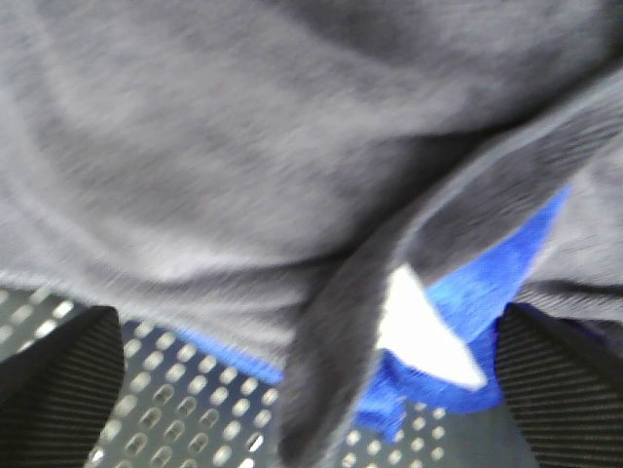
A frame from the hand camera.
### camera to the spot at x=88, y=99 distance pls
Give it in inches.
4.3 in

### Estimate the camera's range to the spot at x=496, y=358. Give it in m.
0.123 m

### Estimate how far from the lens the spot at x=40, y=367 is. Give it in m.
0.087 m

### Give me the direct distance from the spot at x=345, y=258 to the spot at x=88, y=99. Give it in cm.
7.6 cm

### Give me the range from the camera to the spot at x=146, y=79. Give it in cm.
10.5 cm

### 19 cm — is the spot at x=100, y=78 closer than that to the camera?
yep

